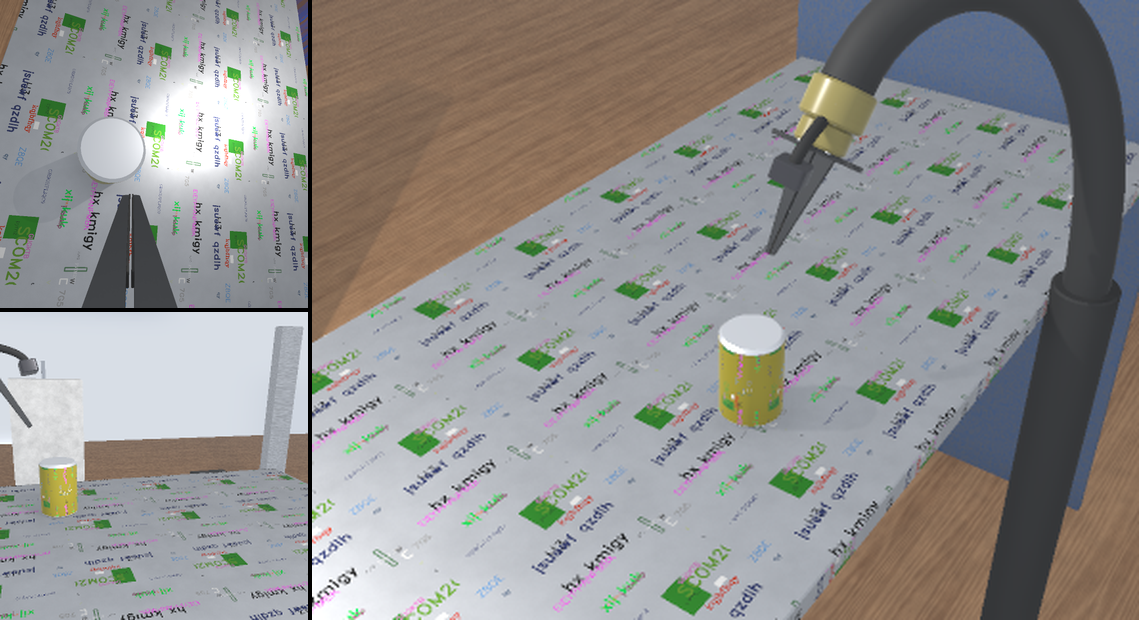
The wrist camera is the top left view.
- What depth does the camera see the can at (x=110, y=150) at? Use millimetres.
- roughly 166 millimetres
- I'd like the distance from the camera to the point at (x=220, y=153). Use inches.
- roughly 13.9 inches
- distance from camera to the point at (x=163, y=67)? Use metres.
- roughly 0.347 metres
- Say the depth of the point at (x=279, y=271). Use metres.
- roughly 0.345 metres
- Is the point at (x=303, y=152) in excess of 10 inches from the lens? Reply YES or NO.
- YES
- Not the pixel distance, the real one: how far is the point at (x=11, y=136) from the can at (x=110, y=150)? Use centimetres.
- roughly 18.5 centimetres
